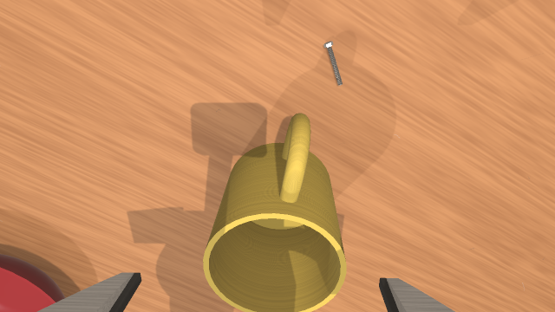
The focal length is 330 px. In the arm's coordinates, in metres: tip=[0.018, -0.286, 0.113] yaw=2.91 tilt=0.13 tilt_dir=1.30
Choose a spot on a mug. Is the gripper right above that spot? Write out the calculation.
Mug: at (277, 247)
Spot straight below the gripper: (273, 150)
Gap right in the image: about 0.002 m
Gap up in the image: about -0.068 m
Image right, in the arm's axes = (cos(yaw), sin(yaw)) = (cos(2.91), sin(2.91)) = (-0.973, 0.230)
Image up, in the arm's axes = (-sin(yaw), cos(yaw)) = (-0.230, -0.973)
Move = gap right * image right + gap up * image up = 0.002 * (-0.973, 0.230) + (-0.068) * (-0.230, -0.973) = (0.014, 0.067) m
New position = tip + move = (0.018, -0.286) + (0.014, 0.067) = (0.032, -0.219) m
Distance to move = sqrt(0.014^2 + 0.067^2) = 0.068 m
Lined up (within 0.02 m)? 0.068 >= 0.02, so no
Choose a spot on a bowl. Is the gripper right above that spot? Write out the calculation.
Bowl: at (21, 291)
Spot straight below the gripper: (273, 150)
Gap right in the image: about -0.234 m
Gap up in the image: about -0.148 m
Image right, in the arm's axes = (cos(yaw), sin(yaw)) = (cos(2.91), sin(2.91)) = (-0.973, 0.230)
Image up, in the arm's axes = (-sin(yaw), cos(yaw)) = (-0.230, -0.973)
Move = gap right * image right + gap up * image up = -0.234 * (-0.973, 0.230) + (-0.148) * (-0.230, -0.973) = (0.262, 0.090) m
New position = tip + move = (0.018, -0.286) + (0.262, 0.090) = (0.280, -0.196) m
Distance to move = sqrt(0.262^2 + 0.090^2) = 0.277 m
Lined up (within 0.02 m)? 0.277 >= 0.02, so no
